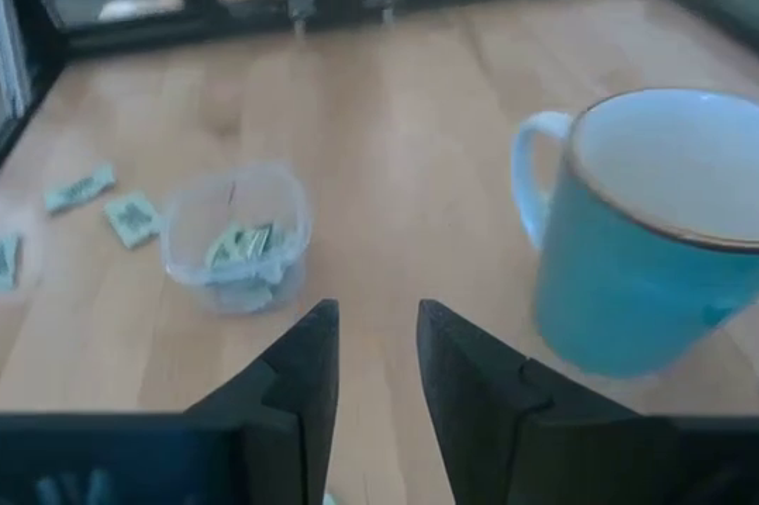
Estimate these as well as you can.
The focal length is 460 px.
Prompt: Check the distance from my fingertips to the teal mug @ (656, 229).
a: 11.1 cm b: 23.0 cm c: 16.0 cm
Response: a

